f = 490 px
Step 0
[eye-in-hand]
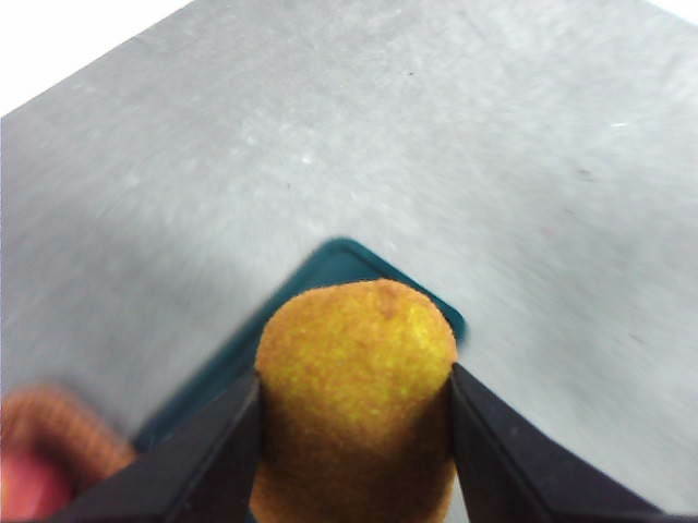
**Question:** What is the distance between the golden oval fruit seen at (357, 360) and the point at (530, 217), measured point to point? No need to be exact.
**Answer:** 465 mm.

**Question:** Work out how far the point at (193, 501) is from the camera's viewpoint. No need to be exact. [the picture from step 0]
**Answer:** 78 mm.

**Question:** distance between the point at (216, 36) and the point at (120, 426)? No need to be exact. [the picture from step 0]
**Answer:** 464 mm.

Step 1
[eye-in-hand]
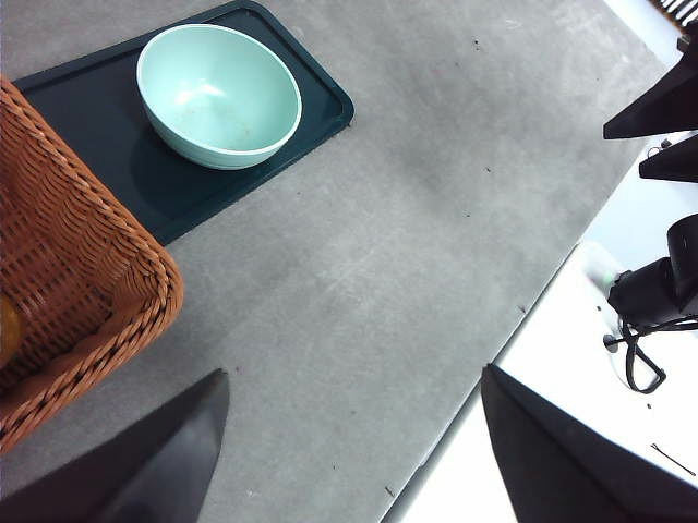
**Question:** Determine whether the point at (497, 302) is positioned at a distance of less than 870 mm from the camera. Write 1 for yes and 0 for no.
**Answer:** 1

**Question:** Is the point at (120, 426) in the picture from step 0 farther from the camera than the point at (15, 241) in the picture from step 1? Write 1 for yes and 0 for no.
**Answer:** 1

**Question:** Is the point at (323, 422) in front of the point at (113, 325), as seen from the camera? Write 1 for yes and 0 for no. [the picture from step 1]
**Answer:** 0

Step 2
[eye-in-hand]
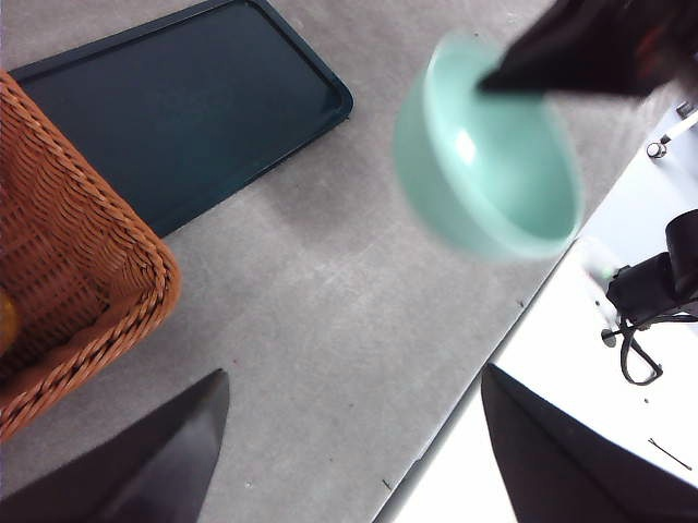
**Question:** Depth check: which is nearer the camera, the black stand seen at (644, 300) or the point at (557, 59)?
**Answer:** The point at (557, 59).

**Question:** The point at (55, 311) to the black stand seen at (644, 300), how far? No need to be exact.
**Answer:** 504 mm.

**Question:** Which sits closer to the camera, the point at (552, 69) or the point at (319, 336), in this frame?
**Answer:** The point at (552, 69).

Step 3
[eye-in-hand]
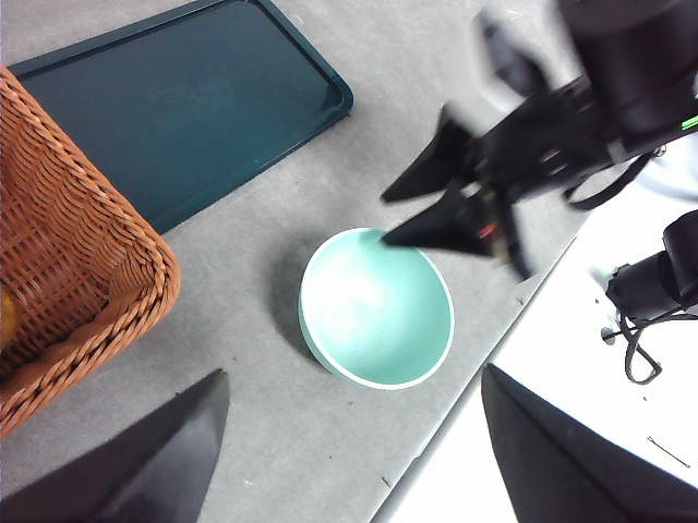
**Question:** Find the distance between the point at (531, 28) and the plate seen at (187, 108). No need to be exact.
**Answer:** 508 mm.

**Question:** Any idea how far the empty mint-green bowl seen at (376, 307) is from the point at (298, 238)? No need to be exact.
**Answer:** 87 mm.

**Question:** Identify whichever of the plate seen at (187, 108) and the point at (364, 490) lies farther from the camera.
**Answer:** The plate seen at (187, 108).

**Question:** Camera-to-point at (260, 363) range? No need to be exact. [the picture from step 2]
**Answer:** 357 mm.

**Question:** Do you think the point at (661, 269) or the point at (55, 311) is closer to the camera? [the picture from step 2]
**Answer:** The point at (55, 311).

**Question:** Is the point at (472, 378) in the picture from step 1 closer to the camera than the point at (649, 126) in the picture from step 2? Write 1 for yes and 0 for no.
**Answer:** 1

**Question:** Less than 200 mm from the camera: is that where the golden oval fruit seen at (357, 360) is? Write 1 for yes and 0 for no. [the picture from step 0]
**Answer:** 1

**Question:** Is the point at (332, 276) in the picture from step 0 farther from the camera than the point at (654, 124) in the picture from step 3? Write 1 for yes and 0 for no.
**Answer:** 1

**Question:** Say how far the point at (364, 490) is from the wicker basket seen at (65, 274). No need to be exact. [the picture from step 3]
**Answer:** 249 mm.

